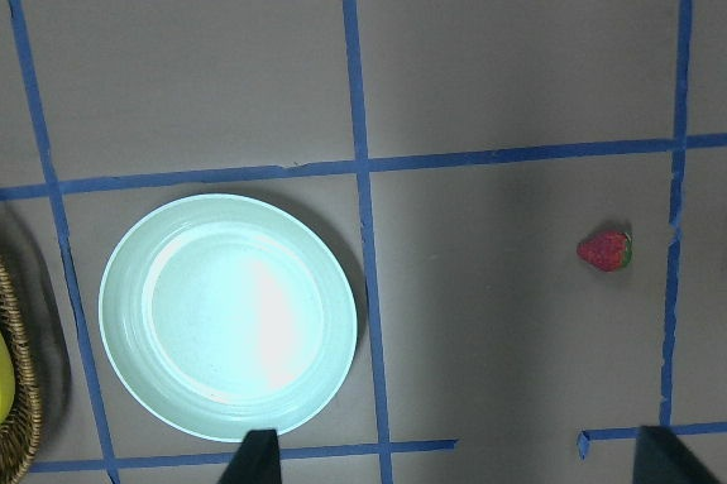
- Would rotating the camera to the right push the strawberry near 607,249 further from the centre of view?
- no
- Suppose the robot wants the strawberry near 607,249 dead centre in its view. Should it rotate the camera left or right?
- right
